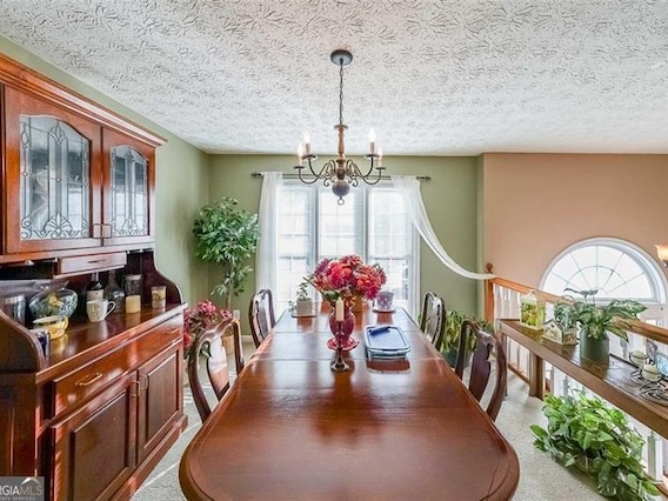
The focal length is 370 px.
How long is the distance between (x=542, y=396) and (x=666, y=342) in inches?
62.1

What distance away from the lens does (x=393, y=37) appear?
194 cm

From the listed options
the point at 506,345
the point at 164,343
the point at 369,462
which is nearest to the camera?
the point at 369,462

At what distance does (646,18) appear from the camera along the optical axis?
1745 mm

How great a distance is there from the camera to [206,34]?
77.4 inches

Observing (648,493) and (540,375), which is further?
(540,375)

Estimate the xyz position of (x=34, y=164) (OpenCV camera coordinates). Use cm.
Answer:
(-128, -37, 162)

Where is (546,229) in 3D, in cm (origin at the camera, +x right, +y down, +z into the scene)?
(270, -26, 456)

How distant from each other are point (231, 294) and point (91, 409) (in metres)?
2.82

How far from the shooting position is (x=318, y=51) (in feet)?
6.90

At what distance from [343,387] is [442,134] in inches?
119

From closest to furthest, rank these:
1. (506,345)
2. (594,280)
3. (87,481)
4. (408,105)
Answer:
(87,481) → (408,105) → (506,345) → (594,280)

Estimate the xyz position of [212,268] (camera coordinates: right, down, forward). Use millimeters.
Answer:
(-1562, 234, 4799)

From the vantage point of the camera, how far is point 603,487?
2001mm

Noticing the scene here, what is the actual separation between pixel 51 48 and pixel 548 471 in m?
3.85

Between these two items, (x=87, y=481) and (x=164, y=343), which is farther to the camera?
(x=164, y=343)

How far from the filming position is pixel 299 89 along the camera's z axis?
105 inches

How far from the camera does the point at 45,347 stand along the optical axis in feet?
5.20

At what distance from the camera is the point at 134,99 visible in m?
2.89

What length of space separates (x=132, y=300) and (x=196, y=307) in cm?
179

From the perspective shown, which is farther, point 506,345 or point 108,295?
point 506,345

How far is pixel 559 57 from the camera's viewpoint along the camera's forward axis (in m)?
2.13

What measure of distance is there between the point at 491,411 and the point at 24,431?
179cm
